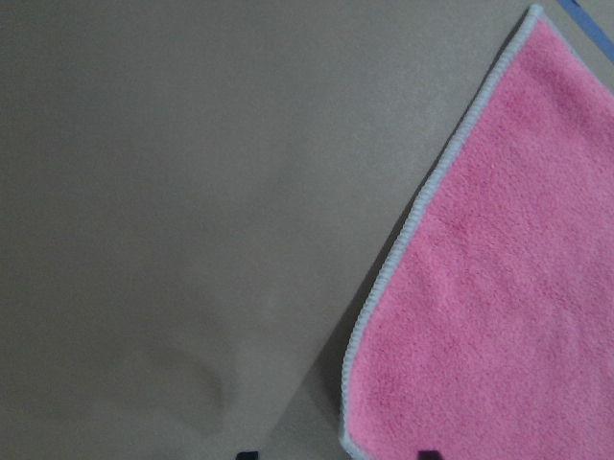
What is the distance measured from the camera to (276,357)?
185 mm

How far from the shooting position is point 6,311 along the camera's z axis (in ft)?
0.50

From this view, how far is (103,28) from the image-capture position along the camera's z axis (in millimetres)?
163

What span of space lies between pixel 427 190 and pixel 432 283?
0.04m

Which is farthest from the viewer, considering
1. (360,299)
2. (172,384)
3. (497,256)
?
(497,256)

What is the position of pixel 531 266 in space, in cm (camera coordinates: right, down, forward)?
(11.6, 1.8, 22.9)

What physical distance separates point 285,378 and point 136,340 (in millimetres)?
62

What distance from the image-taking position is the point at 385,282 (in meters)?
0.20

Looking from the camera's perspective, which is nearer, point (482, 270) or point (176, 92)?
point (176, 92)

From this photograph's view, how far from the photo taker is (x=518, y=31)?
9.05 inches

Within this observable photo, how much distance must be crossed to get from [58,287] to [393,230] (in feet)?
0.45

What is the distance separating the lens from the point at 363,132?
20.0 cm

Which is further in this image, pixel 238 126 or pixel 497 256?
pixel 497 256

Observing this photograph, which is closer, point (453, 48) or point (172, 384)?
point (172, 384)

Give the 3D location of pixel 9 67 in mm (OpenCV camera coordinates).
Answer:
(-103, -57, 153)

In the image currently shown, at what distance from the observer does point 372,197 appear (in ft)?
0.66

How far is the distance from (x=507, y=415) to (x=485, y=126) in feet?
0.47

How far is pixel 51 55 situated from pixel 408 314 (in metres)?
0.18

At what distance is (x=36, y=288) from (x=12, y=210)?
0.094 feet

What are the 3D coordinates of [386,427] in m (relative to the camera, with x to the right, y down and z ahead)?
(0.036, 0.089, 0.201)

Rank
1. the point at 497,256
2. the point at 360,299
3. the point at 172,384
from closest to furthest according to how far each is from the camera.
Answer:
the point at 172,384
the point at 360,299
the point at 497,256

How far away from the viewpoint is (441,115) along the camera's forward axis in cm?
21.5

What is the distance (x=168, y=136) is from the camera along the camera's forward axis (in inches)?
6.74
